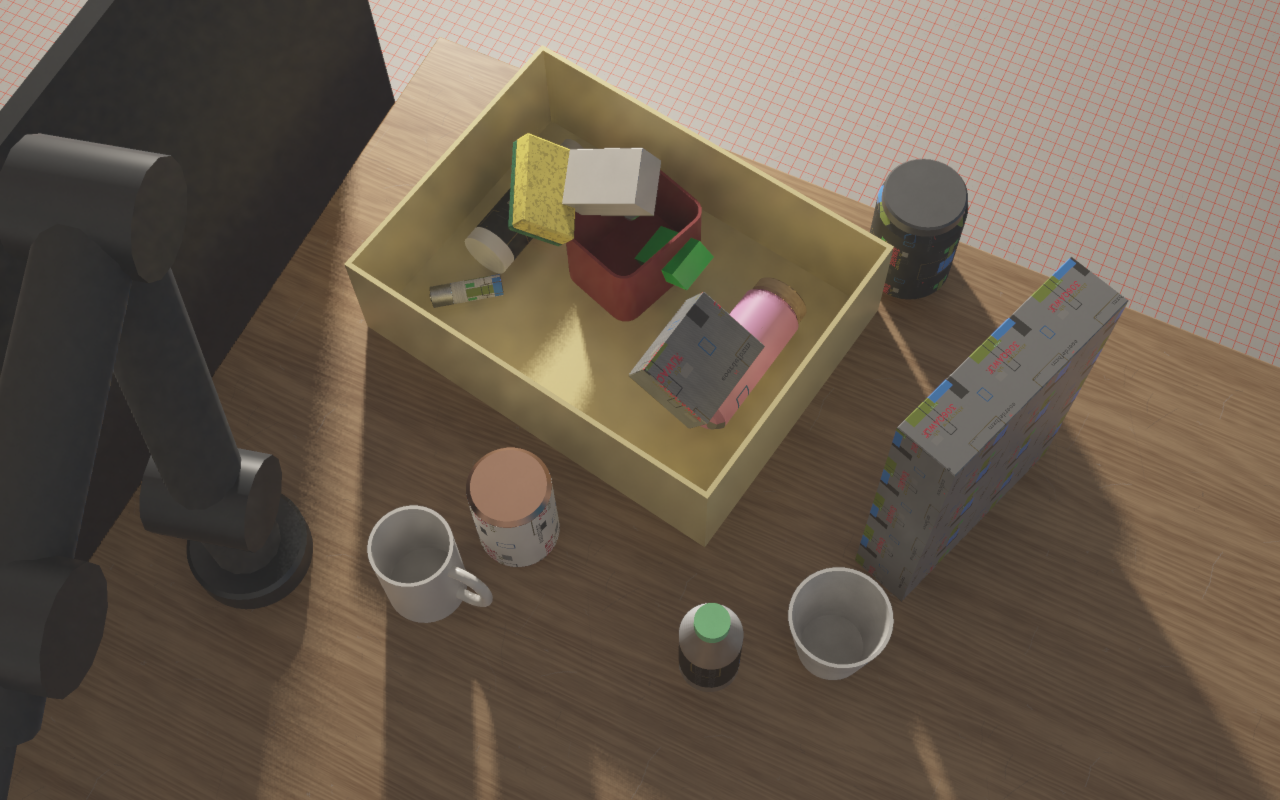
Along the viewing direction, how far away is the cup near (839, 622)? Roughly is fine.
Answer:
5 ft.
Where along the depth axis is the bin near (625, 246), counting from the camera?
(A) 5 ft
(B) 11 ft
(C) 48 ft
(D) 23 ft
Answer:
A
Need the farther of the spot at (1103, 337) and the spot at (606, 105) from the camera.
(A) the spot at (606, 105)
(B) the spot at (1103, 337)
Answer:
A
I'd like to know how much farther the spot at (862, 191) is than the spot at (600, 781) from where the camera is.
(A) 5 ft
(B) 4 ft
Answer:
B
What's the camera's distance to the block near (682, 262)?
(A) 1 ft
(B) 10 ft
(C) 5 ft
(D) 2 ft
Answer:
C
